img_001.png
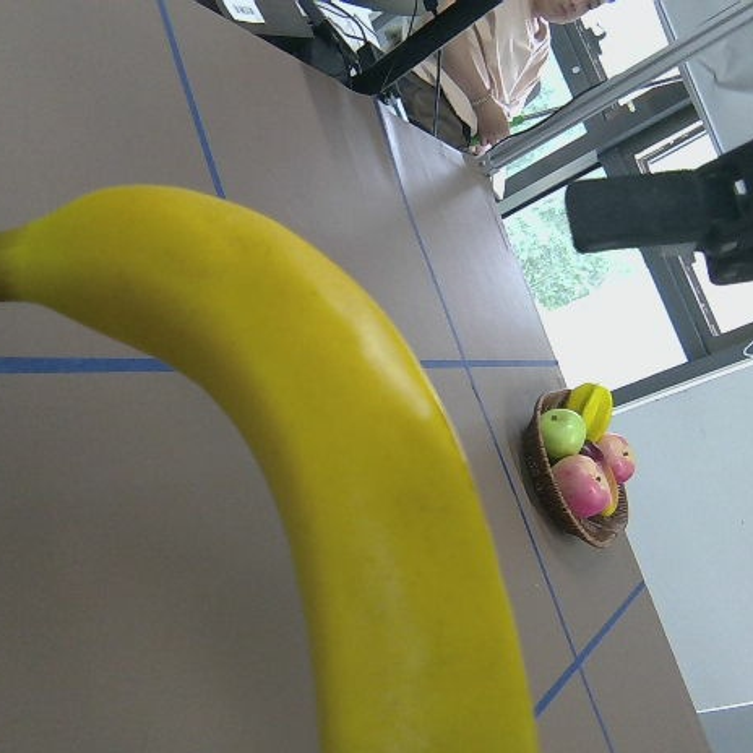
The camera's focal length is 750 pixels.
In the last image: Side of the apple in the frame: right.
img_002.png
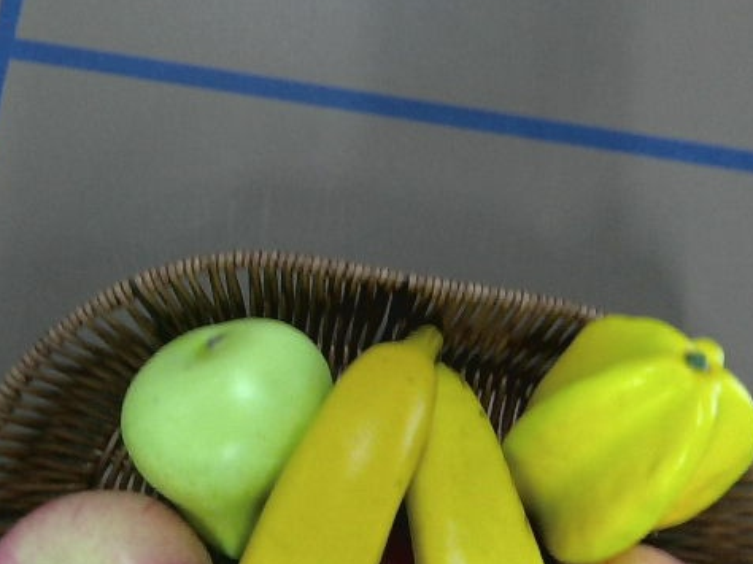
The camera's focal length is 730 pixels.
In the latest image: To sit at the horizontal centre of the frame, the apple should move right.
